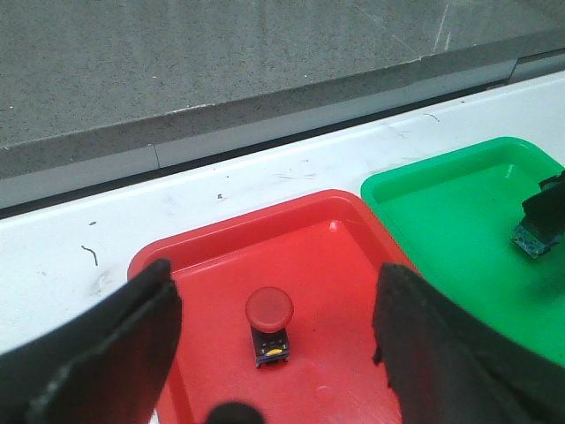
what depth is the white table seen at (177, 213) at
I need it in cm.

51.4

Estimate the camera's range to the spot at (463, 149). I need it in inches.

22.1

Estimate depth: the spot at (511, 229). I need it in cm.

50.5

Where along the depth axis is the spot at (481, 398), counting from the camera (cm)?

6.9

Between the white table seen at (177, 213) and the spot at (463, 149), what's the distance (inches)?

14.6

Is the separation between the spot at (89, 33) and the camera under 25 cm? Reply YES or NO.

NO

